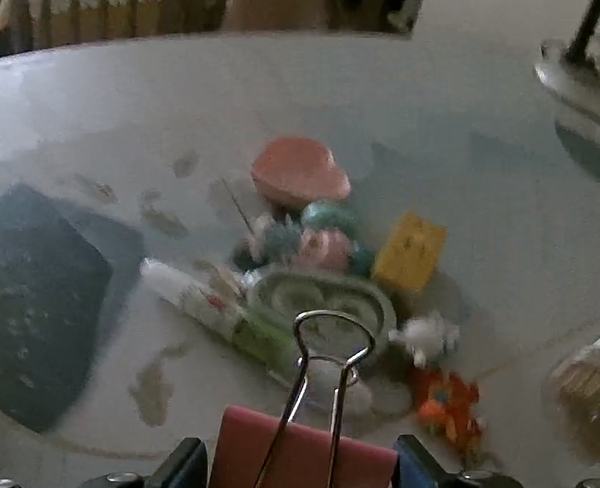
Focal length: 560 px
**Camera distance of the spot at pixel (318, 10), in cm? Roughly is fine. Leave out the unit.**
111

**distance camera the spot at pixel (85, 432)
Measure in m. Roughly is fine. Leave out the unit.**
0.23

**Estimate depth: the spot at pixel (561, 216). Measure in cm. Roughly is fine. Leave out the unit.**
46

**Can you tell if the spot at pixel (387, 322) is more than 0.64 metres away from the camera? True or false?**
False

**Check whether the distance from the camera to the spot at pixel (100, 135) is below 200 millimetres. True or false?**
False

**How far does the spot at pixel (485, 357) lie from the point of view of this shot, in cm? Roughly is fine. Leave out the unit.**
31

